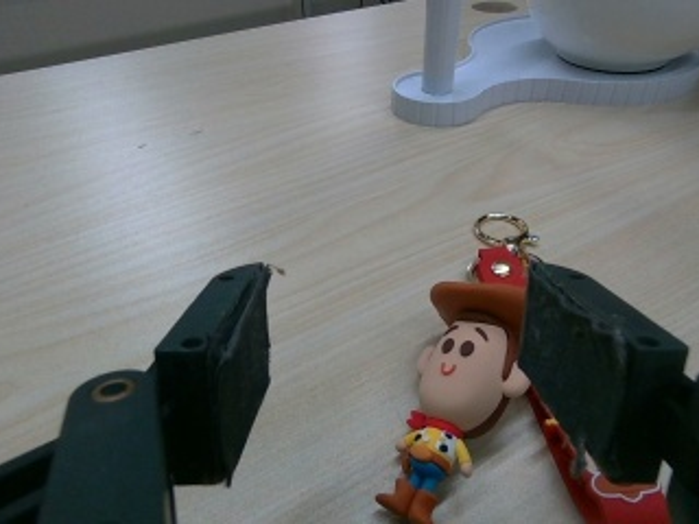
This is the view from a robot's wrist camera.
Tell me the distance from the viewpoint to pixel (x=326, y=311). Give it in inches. 6.9 in
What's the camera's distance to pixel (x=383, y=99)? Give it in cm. 31.7 cm
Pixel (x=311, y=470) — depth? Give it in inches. 5.1 in
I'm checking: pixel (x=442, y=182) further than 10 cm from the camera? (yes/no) Yes
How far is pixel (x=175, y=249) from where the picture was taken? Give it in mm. 205 mm
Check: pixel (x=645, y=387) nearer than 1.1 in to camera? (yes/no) No
